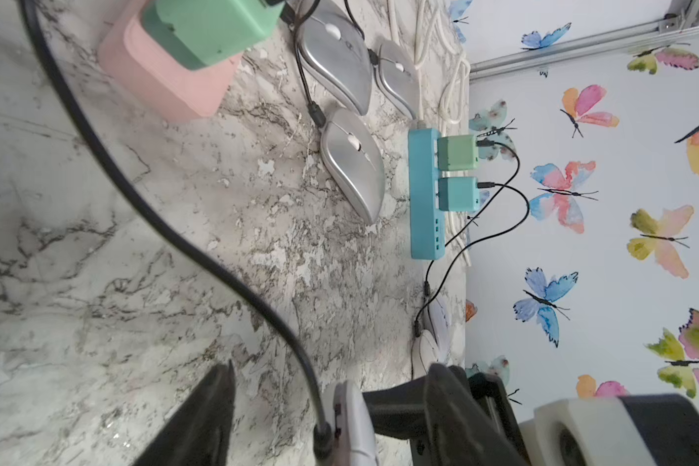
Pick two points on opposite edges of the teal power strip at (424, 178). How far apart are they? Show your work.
Physical span ≈ 15.7 cm
Endpoints: (422, 129), (429, 259)
Span in the image = √((429 − 422)² + (259 − 129)²) = 130 px
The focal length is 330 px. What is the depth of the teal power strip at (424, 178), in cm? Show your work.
Depth = focal length × physical span ÷ span in the image = 330 × 15.7 ÷ 130 = 39.9 cm
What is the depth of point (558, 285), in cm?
68.3
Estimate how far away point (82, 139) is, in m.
0.13
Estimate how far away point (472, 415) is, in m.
0.07
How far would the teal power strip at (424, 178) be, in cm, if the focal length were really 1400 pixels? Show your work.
Depth = focal length × physical span ÷ span in the image = 1400 × 15.7 ÷ 130 = 169.1 cm
